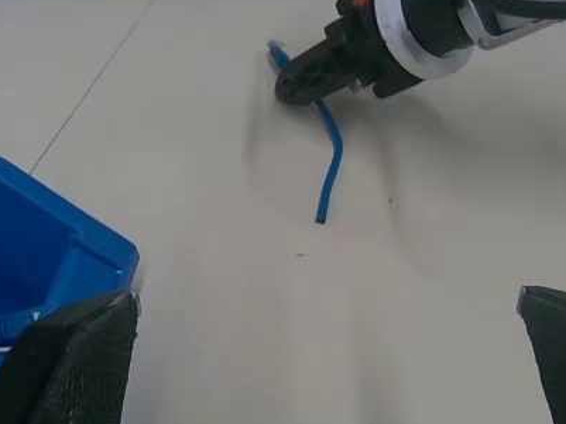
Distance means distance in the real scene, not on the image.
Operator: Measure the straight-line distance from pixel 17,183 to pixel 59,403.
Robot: Approximately 148 millimetres
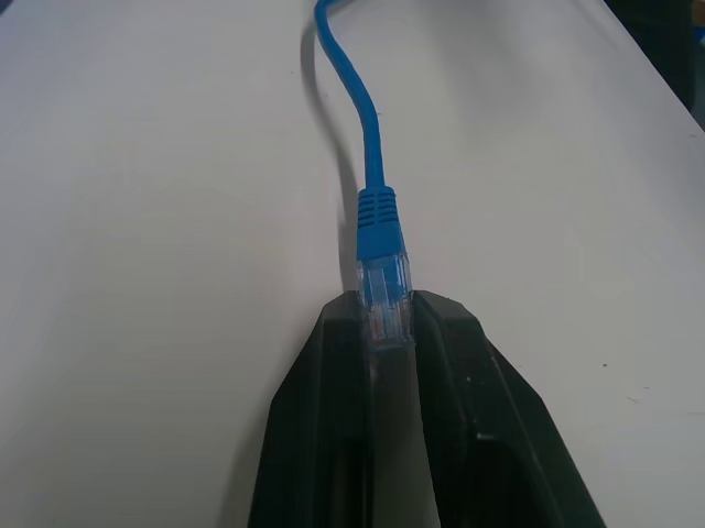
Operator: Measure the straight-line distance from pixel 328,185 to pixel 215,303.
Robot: Approximately 50 millimetres
